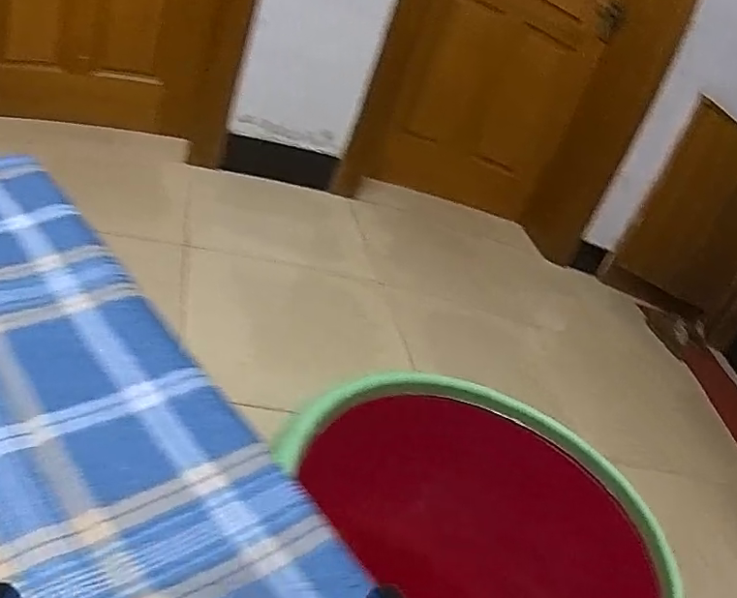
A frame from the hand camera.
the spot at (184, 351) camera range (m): 0.26
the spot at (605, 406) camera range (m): 1.58
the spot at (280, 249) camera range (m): 1.51
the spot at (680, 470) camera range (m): 1.52
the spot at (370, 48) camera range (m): 1.66
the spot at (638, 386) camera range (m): 1.79
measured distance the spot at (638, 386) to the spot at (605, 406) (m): 0.30
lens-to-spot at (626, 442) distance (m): 1.49
